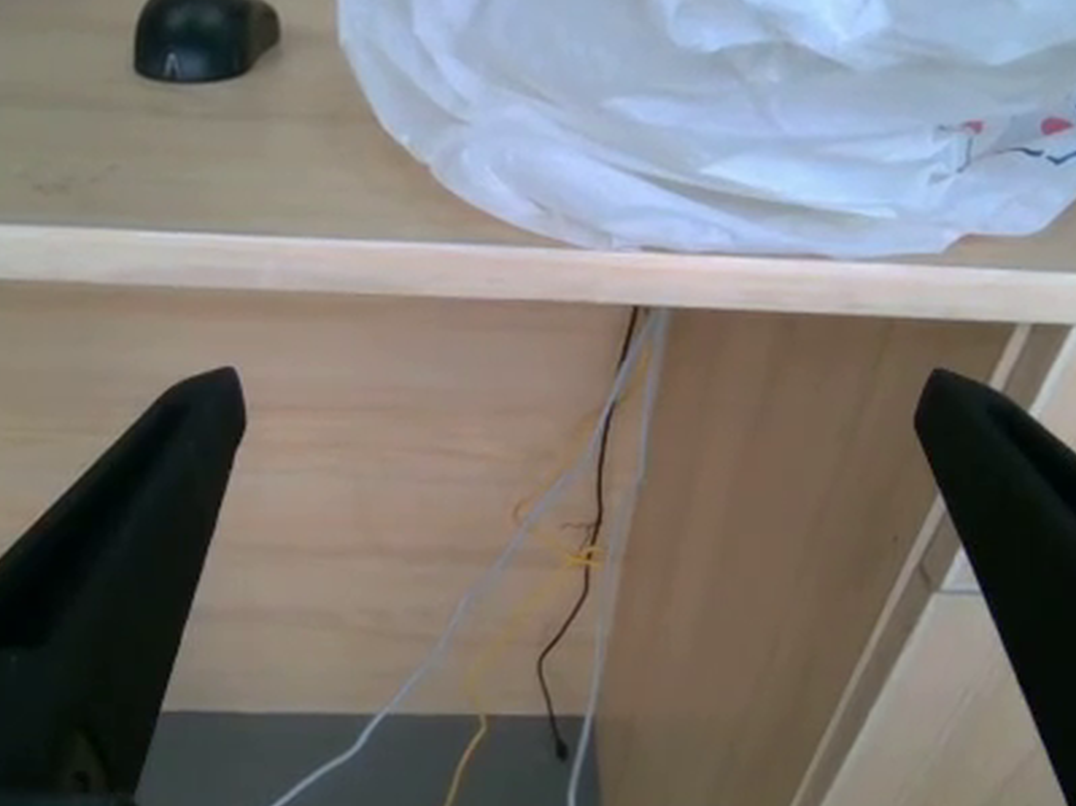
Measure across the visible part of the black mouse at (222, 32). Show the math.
Real size ≈ 6.4 cm
Endpoints: (136, 32), (279, 32)
Apparent size = 279 - 136 = 143 px
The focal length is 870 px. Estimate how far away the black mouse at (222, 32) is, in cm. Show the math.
Distance = focal length * real size / apparent size = 870 * 6.4 / 143 = 38.9 cm
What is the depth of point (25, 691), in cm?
7.5
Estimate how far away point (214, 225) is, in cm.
27.5
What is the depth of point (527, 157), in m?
0.262
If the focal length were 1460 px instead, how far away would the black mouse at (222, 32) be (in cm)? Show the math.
Distance = focal length * real size / apparent size = 1460 * 6.4 / 143 = 65.3 cm
